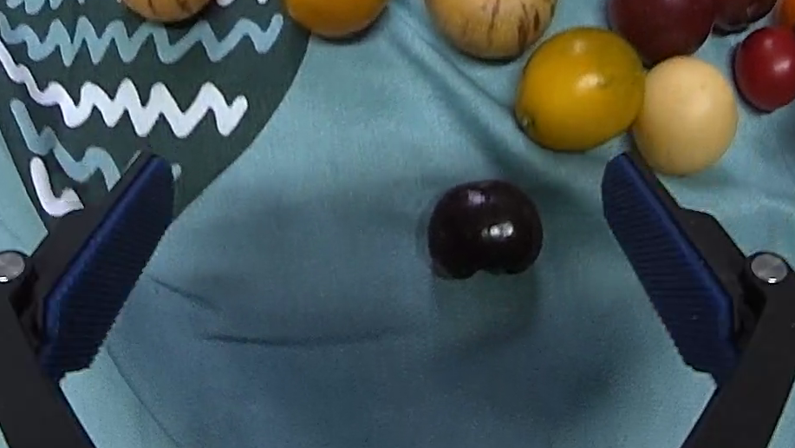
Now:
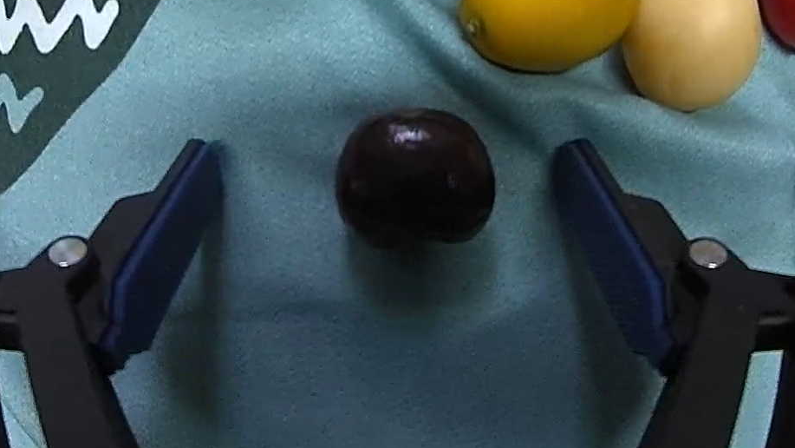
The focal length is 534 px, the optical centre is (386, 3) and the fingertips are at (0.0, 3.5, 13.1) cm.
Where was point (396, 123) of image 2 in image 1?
[473, 190]
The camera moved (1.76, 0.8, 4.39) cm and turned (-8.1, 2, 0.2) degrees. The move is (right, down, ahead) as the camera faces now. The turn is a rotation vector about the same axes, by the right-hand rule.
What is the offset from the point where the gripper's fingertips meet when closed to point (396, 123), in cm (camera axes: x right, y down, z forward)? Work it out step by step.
Same point in image 1: (473, 190)
Lens distortion: too large to triangulate
Depth ≈ 10.6 cm
Right of the camera = (x - centre x) · depth / focal length = (396 - 386) · 10.6 / 534 = 0.2 cm
Down from the camera = (y - centre y) · depth / focal length = (123 - 3) · 10.6 / 534 = 2.4 cm
Offset = (right, down, depth) - fingertips = (0.2, 2.4, 10.6) - (0.0, 3.5, 13.1) = (0.2, -1.1, -2.5) cm
Between the fingers? maybe
